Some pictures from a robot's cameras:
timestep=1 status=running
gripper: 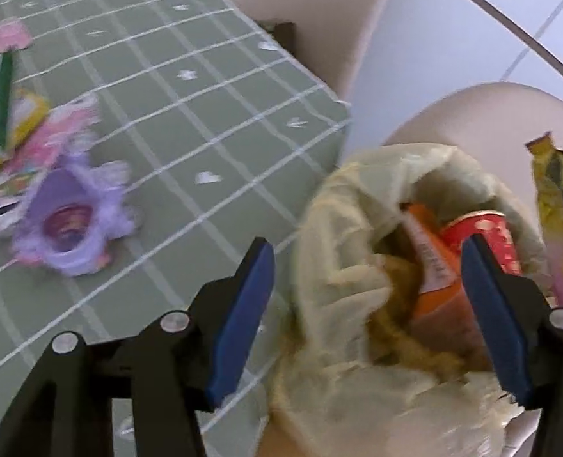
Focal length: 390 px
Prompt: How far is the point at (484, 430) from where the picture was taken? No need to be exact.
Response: Around 19 cm.

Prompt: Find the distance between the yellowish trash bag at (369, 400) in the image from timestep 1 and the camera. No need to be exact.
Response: 18 cm or so.

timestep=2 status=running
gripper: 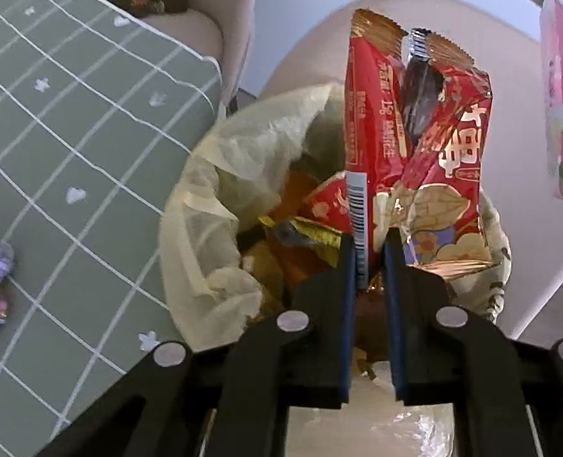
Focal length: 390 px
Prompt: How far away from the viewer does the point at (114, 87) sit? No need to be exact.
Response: Looks like 28 cm.

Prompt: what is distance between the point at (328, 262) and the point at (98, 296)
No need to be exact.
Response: 15 cm

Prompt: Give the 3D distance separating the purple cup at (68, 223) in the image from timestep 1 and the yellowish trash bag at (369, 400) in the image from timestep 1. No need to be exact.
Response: About 21 cm apart.

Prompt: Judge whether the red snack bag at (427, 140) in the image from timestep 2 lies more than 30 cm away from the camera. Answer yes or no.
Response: No.

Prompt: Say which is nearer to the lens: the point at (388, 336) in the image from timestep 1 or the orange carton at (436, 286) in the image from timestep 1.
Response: I'd say the point at (388, 336) in the image from timestep 1.

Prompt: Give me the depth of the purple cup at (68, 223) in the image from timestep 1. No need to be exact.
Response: 23 cm.

